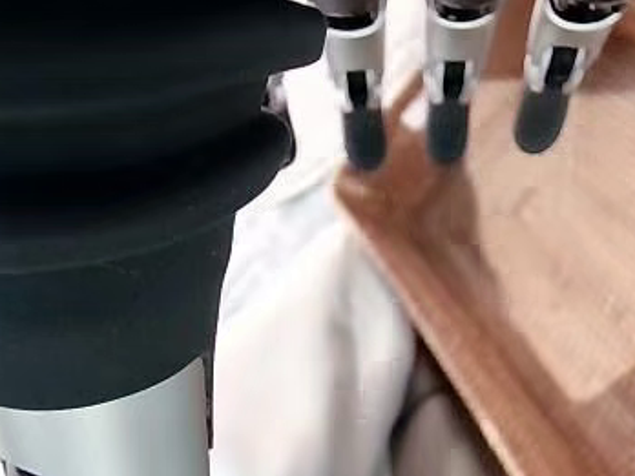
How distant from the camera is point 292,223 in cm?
95.1

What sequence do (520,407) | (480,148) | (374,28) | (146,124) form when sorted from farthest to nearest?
(480,148) → (520,407) → (374,28) → (146,124)

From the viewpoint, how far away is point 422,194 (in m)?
0.598

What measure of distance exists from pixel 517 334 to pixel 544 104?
363 millimetres

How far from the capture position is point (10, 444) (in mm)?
64

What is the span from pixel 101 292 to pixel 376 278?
0.448 meters

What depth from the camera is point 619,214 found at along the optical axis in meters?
0.466

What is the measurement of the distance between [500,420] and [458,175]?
0.916 feet

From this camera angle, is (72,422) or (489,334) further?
(489,334)

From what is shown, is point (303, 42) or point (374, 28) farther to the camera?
point (374, 28)

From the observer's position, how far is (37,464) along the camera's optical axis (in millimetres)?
65

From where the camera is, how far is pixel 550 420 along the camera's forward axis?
437 millimetres

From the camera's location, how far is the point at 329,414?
1.310 feet

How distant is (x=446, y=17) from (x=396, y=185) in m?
0.445

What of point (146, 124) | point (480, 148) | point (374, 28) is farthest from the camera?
point (480, 148)

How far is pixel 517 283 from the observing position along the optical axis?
0.505m

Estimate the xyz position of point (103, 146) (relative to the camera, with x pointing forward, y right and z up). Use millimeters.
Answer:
(52, -18, 8)

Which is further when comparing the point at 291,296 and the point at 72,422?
the point at 291,296

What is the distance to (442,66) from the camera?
0.506ft

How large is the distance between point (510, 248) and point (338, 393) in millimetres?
223

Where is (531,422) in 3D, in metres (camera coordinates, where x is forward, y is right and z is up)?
(0.412, 0.164, -0.140)

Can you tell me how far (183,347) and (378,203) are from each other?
517 millimetres

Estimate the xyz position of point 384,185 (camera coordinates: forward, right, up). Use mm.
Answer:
(574, 68, 52)
